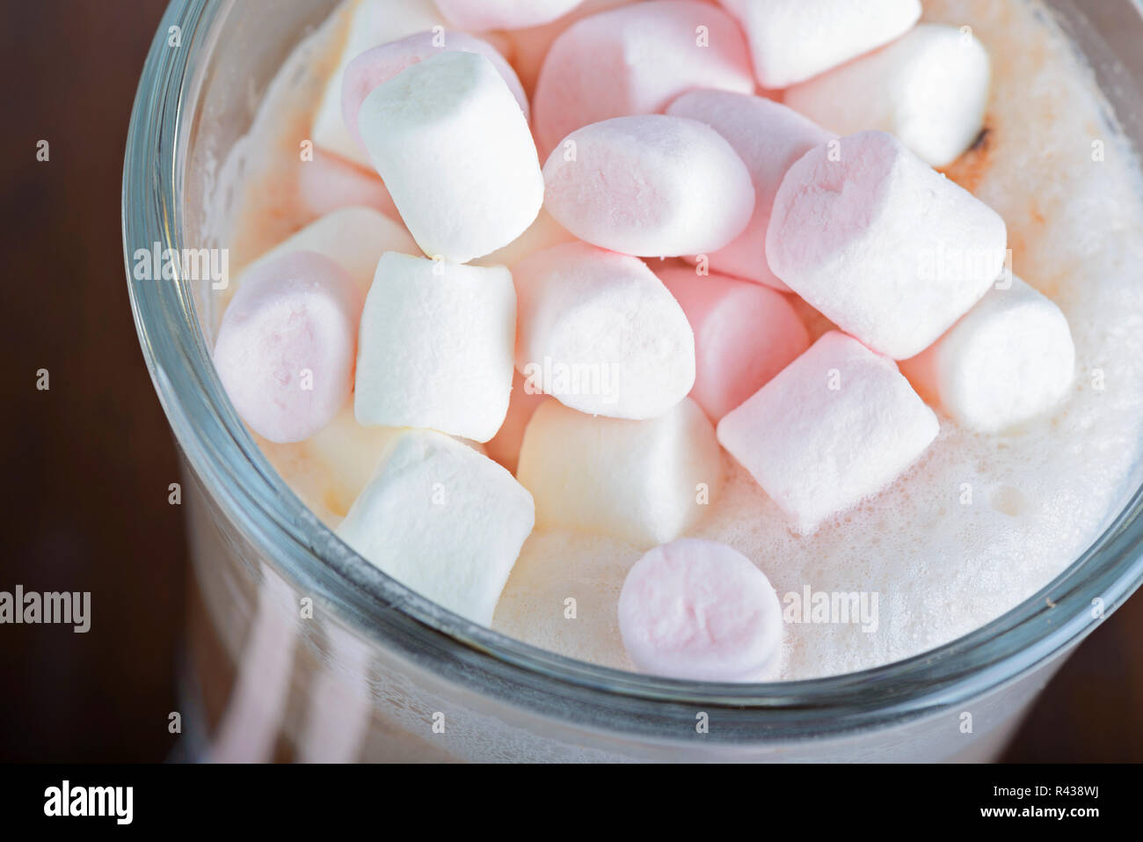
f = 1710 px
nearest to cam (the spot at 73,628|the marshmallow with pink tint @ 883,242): the marshmallow with pink tint @ 883,242
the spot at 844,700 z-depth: 9.7 cm
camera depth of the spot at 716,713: 9.5 cm
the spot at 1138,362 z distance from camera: 11.7 cm
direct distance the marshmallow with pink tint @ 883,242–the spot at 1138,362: 2.1 cm
